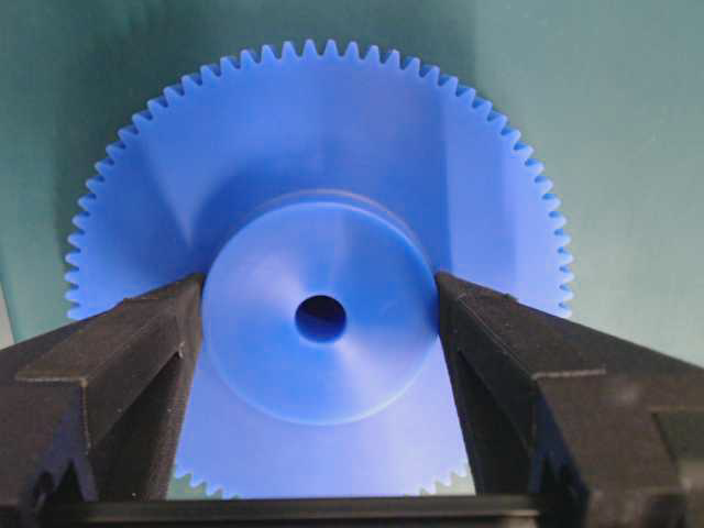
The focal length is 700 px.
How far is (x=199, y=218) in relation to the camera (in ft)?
0.540

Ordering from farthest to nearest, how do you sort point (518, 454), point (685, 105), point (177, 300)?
point (685, 105) > point (177, 300) > point (518, 454)

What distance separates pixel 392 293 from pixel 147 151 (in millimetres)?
65

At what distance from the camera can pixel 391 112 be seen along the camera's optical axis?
0.159 meters

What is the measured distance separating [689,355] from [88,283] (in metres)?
0.166

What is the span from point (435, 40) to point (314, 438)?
0.103 meters

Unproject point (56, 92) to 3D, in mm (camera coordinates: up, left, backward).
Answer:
(41, 70, -173)

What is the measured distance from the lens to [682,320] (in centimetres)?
19.7

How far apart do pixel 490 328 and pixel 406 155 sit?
0.056 metres

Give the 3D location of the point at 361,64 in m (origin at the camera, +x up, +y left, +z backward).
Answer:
(0.044, -0.005, -0.157)

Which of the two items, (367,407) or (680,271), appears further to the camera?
(680,271)

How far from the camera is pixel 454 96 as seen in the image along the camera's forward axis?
159mm

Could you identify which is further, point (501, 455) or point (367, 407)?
point (367, 407)

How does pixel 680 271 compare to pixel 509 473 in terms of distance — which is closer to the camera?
pixel 509 473

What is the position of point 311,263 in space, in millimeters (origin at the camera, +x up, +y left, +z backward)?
(-1, 6, -155)

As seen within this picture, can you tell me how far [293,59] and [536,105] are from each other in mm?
63

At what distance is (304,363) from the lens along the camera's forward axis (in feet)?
0.529

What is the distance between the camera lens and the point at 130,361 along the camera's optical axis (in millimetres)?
113

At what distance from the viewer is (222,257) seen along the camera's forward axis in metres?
0.155

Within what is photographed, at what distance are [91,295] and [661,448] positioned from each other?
0.133 meters

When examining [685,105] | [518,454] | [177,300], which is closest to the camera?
[518,454]

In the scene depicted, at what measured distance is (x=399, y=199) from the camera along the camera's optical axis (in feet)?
0.537

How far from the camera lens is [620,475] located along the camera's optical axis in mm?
75
